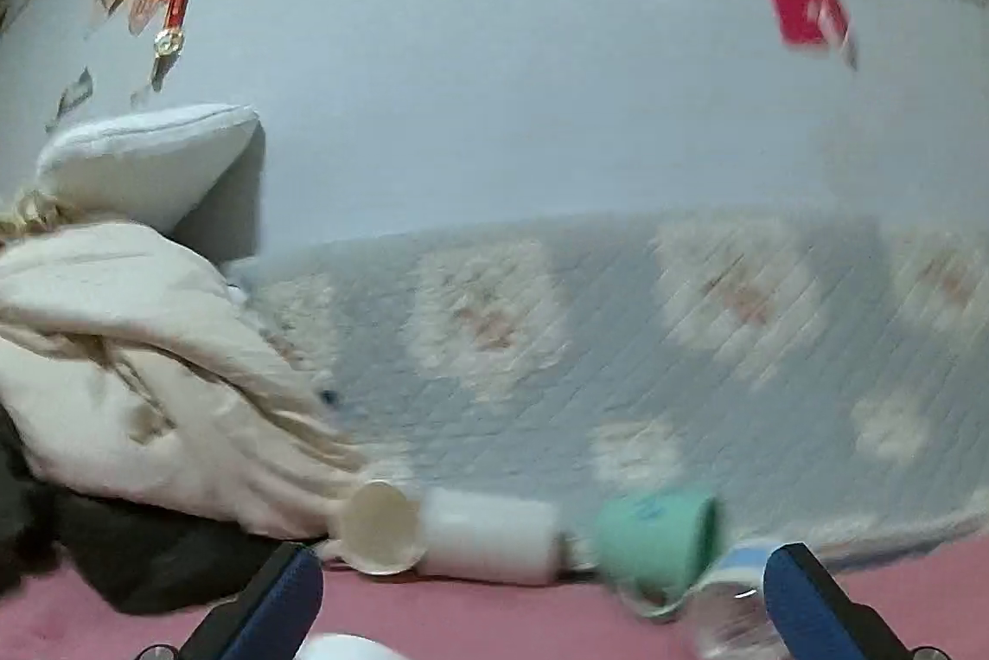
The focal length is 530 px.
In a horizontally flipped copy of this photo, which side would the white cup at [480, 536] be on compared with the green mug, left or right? Right.
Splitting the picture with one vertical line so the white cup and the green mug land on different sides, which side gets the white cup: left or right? Left.
